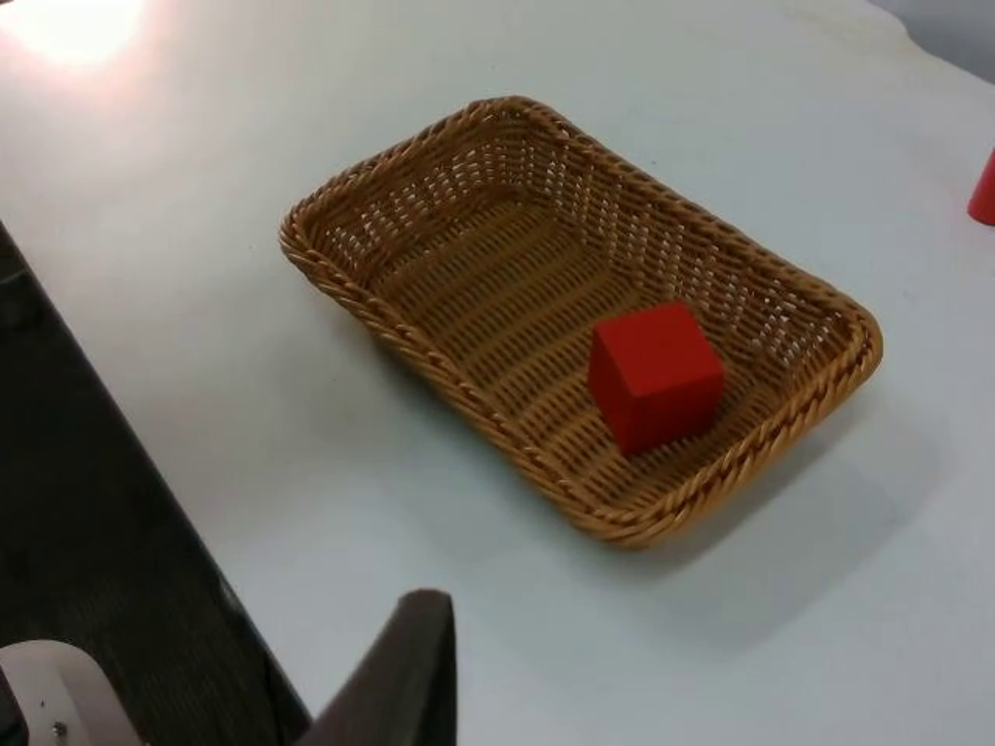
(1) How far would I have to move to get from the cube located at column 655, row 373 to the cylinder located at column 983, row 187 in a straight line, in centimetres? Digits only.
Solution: 31.4
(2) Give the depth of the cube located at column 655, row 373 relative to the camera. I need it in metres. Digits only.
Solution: 0.446
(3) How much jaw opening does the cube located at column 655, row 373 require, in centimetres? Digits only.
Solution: 6.9
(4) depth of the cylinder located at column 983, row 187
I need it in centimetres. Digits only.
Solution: 61.2
